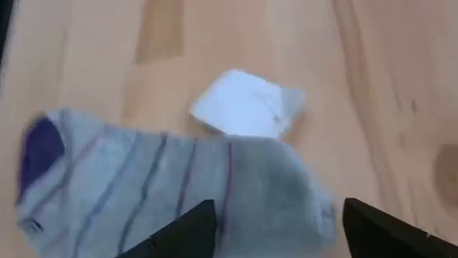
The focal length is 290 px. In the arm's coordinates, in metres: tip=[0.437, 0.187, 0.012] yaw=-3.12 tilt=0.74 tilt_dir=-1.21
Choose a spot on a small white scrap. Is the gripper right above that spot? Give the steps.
Small white scrap: pixel (247, 105)
Going straight down, the gripper lands at: (285, 209)
Offset right in the picture ~ -0.018 m
Offset up in the picture ~ 0.050 m
Picture right, in the arm's axes = (cos(yaw), sin(yaw)) = (cos(-3.12), sin(-3.12)) = (-1.000, -0.022)
Picture up, in the arm's axes = (-sin(yaw), cos(yaw)) = (0.022, -1.000)
Move = offset right * picture right + offset up * picture up = -0.018 * (-1.000, -0.022) + 0.050 * (0.022, -1.000) = (0.019, -0.050) m
Target = tip + move = (0.437, 0.187) + (0.019, -0.050) = (0.456, 0.137) m
Length of the move = sqrt(0.019**2 + (-0.050)**2) = 0.053 m
Lined up (within 0.02 m)? 0.053 >= 0.02, so no
